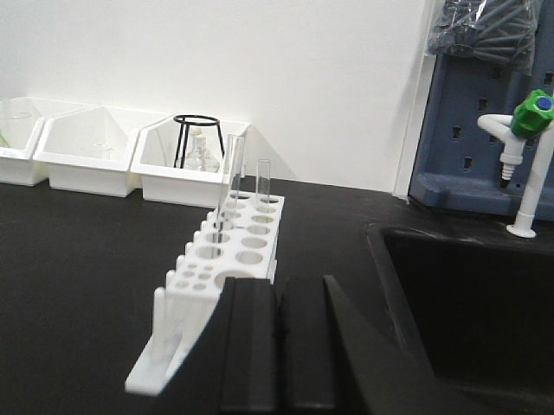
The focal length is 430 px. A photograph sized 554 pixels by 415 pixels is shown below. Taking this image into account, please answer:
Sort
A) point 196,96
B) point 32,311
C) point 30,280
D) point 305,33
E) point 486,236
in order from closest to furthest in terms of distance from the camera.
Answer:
point 32,311, point 30,280, point 486,236, point 305,33, point 196,96

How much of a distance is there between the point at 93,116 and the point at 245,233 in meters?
0.57

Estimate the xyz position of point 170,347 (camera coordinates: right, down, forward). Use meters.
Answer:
(-0.083, 0.121, 0.341)

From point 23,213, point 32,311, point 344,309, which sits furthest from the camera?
point 23,213

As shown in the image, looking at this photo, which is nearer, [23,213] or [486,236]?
[23,213]

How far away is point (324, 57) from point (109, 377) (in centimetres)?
66.7

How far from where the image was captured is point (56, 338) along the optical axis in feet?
1.25

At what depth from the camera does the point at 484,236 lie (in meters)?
0.71

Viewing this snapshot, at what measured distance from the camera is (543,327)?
0.71 meters

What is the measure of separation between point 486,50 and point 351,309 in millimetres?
749

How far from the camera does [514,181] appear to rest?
2.617ft

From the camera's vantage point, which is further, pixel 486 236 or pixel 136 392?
pixel 486 236

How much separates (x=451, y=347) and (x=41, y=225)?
67.3cm

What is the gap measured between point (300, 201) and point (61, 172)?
40.6 cm

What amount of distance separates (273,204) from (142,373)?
0.712 feet

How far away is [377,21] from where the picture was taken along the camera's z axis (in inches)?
31.37

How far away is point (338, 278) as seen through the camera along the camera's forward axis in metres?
0.54

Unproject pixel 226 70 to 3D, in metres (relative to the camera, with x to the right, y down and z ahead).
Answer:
(-0.097, -0.243, 0.846)

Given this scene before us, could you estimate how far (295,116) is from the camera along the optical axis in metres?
0.86

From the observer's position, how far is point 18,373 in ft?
1.11

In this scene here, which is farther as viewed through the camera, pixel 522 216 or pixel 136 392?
pixel 522 216

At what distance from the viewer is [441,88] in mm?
792

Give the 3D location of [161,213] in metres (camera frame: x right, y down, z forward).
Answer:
(-0.178, 0.030, 0.670)
